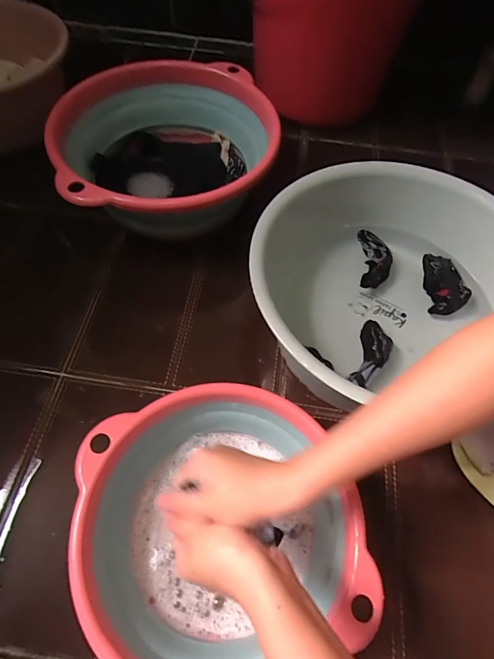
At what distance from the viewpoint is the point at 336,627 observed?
1.067ft

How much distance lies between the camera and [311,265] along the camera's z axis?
636 millimetres

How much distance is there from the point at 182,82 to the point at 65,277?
16.86 inches

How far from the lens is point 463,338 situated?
287 millimetres

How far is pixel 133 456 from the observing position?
1.479 ft

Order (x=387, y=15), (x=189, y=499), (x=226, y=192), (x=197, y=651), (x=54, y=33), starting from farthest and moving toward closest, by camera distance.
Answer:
(x=54, y=33), (x=387, y=15), (x=226, y=192), (x=197, y=651), (x=189, y=499)

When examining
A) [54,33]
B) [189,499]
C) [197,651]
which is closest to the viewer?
[189,499]

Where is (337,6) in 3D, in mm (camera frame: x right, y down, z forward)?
(154, -545, 648)

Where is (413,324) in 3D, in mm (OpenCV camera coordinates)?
(249, -8, 575)

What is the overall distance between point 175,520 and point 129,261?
1.707 feet

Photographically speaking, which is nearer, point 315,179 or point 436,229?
point 315,179

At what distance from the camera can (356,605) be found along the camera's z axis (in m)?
0.33

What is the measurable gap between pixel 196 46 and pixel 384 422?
109.6 cm

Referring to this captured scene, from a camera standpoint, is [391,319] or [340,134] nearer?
[391,319]

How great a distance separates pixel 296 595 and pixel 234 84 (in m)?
0.74

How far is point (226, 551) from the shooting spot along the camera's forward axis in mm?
273

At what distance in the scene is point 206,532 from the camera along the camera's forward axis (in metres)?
0.29

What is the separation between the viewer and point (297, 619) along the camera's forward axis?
23.6cm

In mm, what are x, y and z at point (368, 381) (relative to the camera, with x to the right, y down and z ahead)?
(157, 67, 495)

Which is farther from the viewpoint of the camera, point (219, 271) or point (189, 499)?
point (219, 271)

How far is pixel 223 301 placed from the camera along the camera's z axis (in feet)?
2.65

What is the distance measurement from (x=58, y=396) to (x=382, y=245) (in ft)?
1.73

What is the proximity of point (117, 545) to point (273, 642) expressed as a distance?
0.24 meters
